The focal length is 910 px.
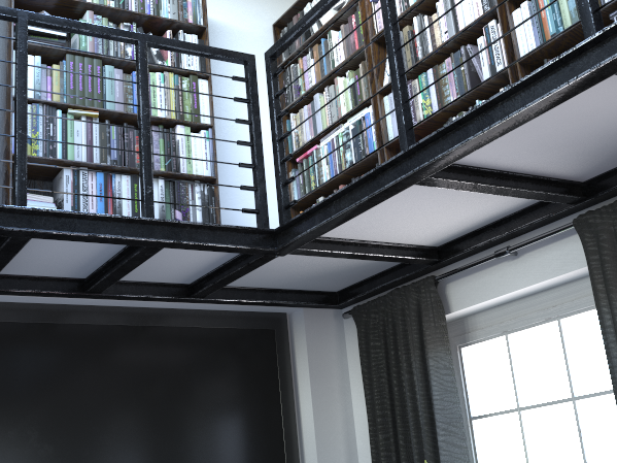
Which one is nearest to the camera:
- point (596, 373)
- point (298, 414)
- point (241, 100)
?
point (596, 373)

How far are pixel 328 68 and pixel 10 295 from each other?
79.4 inches

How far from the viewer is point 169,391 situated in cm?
452

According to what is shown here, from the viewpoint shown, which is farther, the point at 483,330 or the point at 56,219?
the point at 483,330

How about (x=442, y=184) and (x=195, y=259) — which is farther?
(x=195, y=259)

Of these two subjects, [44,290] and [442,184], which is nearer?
[442,184]

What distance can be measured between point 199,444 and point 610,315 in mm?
2118

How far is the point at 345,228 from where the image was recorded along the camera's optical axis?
3874 millimetres

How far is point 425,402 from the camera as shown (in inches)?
166

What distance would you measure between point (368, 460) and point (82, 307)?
5.44 ft

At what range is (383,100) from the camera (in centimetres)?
444

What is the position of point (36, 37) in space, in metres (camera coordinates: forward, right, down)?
(4.27, -1.29, -0.92)

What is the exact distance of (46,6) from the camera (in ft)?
14.6

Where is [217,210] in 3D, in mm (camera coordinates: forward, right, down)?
(4500, -449, -102)

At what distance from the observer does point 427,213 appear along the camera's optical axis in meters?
3.79

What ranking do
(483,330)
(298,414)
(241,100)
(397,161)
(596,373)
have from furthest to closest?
(298,414)
(483,330)
(241,100)
(596,373)
(397,161)

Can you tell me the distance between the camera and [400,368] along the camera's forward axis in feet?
14.6

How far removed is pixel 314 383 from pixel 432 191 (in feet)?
5.54

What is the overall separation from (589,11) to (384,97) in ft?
6.48

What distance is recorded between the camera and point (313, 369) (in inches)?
191

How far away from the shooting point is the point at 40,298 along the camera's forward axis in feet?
13.8

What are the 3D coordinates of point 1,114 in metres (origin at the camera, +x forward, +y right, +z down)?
(4.22, -1.44, -0.55)

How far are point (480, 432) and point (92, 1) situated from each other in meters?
2.82
